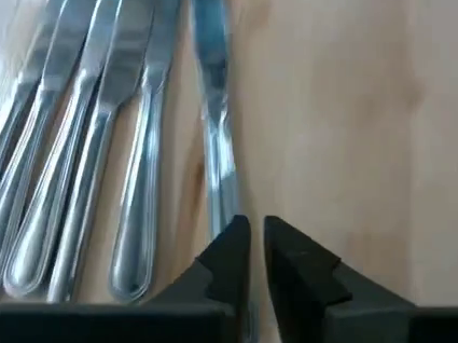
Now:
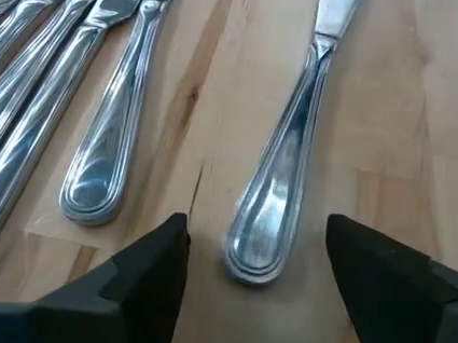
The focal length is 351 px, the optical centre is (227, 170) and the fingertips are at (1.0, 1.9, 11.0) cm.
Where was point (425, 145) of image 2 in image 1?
[408, 199]
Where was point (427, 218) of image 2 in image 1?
[405, 275]
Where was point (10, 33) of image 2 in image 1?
[38, 123]
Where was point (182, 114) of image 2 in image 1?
[193, 193]
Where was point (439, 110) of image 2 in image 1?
[423, 160]
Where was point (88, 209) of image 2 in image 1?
[130, 295]
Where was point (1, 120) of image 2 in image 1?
[52, 218]
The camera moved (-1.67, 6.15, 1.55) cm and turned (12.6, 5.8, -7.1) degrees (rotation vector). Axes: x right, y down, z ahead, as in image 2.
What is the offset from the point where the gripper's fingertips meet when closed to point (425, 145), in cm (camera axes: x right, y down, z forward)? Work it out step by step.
Same point in image 1: (408, 199)
Lens distortion: small
Without the rotation = (408, 199) rotated by (-12.6, -5.8, 7.1) degrees = (363, 297)
Shift in y = 297 − 145 = 152 px
Pixels from centre = 297 − 170 = 127 px
Depth = (focal length × move down − pixels from centre × move ahead) / shift = (351 × 6.15 − 127 × 1.55) / 152 = (2158.65 − 196.85) / 152 = 1961.8 / 152 = 12.9 cm
Right of the camera = (x − centre x) × depth / focal length = (425 − 227) × 12.9 / 351 = 7.3 cm
Down from the camera = (y − centre y) × depth / focal length = (145 − 170) × 12.9 / 351 = -0.9 cm
From the fingertips = (right, down, depth) − fingertips = (7.3, -0.9, 12.9) − (1.0, 1.9, 11.0) = (6.3, -2.8, 1.9) cm
If I closed now, would that point be between the fingertips? no
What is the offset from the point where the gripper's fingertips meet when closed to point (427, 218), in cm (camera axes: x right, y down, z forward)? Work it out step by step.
Same point in image 1: (405, 275)
Lens distortion: small
Without the rotation = (405, 275) rotated by (-12.6, -5.8, 7.1) degrees = (358, 380)
Shift in y = 380 − 218 = 162 px
Pixels from centre = 380 − 170 = 210 px
Depth = (focal length × move down − pixels from centre × move ahead) / shift = (351 × 6.15 − 210 × 1.55) / 162 = (2158.65 − 325.5) / 162 = 1833.15 / 162 = 11.3 cm
Right of the camera = (x − centre x) × depth / focal length = (427 − 227) × 11.3 / 351 = 6.4 cm
Down from the camera = (y − centre y) × depth / focal length = (218 − 170) × 11.3 / 351 = 1.5 cm
From the fingertips = (right, down, depth) − fingertips = (6.4, 1.5, 11.3) − (1.0, 1.9, 11.0) = (5.4, -0.4, 0.3) cm
If I closed now, would that point be between the fingertips? no
